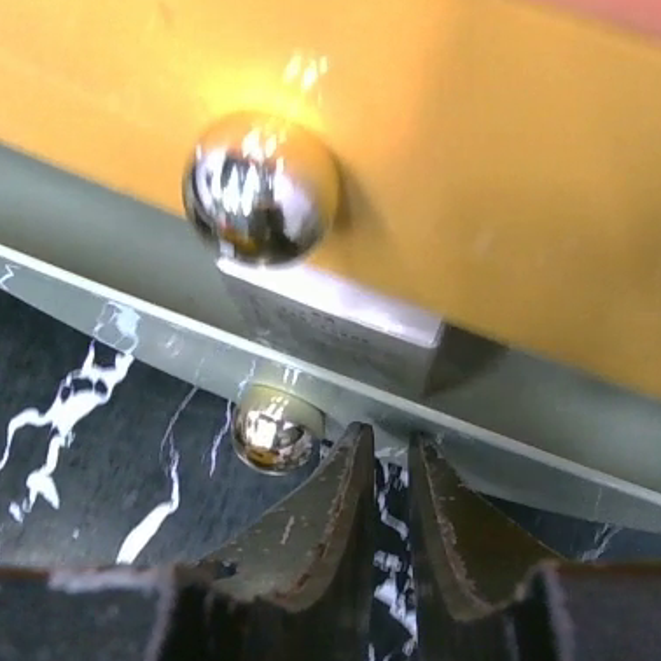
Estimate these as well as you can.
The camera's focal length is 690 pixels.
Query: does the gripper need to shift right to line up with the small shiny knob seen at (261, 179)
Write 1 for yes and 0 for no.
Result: 0
